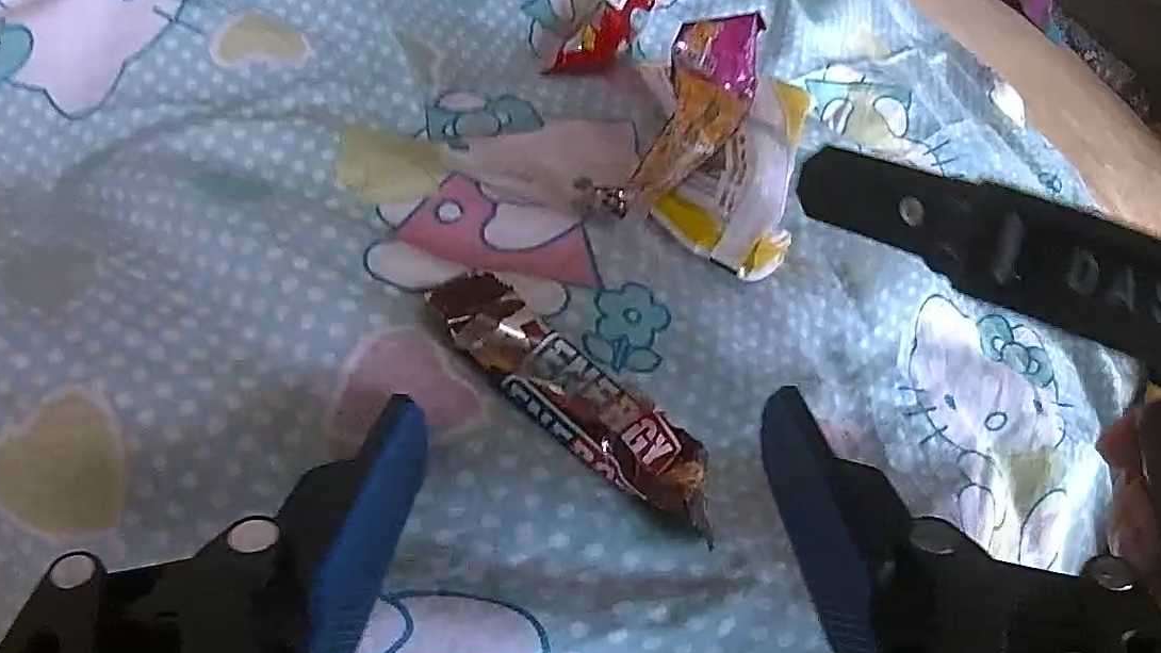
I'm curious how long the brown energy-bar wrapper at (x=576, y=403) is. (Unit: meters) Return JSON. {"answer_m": 0.079}
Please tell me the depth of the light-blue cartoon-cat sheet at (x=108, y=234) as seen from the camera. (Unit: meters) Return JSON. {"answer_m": 0.131}
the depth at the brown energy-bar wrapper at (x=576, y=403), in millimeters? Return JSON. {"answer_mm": 134}
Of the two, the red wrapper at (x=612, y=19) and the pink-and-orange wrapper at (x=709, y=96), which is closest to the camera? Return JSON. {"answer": "pink-and-orange wrapper"}
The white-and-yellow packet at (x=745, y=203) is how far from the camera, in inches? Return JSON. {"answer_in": 7.4}
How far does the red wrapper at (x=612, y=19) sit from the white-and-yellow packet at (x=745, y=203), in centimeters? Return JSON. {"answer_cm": 11.9}
